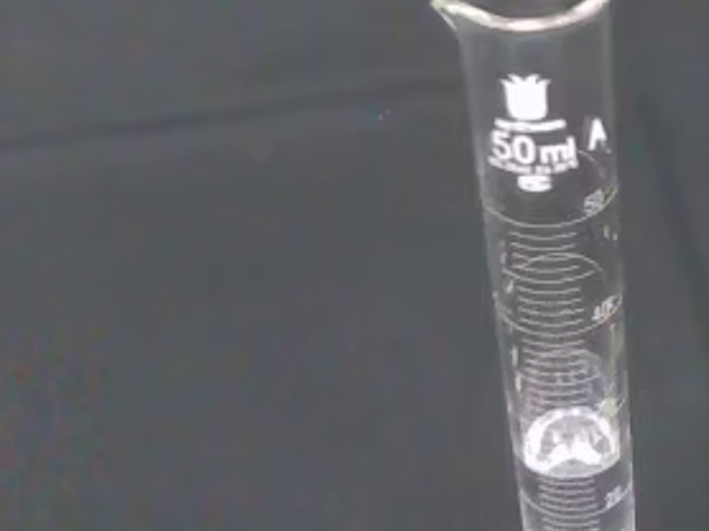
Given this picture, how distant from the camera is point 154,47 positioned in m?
0.64

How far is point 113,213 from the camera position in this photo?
0.56 metres

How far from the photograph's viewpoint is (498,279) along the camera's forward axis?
0.995ft

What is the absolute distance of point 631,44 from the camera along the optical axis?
1.946ft

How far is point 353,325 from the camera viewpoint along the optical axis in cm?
50.0

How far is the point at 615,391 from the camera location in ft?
1.06

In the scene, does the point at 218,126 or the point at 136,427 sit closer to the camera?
the point at 136,427

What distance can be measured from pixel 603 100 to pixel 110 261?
299mm

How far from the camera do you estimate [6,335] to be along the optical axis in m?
0.52

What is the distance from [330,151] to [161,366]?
11.6 cm

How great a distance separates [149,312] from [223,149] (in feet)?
0.29

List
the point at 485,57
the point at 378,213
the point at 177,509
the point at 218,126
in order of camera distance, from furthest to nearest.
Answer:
the point at 218,126, the point at 378,213, the point at 177,509, the point at 485,57

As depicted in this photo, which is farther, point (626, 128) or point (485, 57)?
point (626, 128)

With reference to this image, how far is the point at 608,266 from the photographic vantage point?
30.0cm

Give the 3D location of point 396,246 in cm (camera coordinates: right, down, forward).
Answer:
(1.4, -0.6, 52.5)

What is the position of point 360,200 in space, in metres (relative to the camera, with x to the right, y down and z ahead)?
(0.002, -0.023, 0.547)

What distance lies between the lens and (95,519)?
455 mm

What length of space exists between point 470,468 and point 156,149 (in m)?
0.20

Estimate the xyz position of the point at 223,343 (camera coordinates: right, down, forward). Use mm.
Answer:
(-42, 25, 503)

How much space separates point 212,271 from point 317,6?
164mm

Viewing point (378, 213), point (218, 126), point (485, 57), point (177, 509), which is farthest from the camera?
point (218, 126)

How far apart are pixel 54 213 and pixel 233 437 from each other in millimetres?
139

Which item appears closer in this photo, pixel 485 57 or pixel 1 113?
pixel 485 57
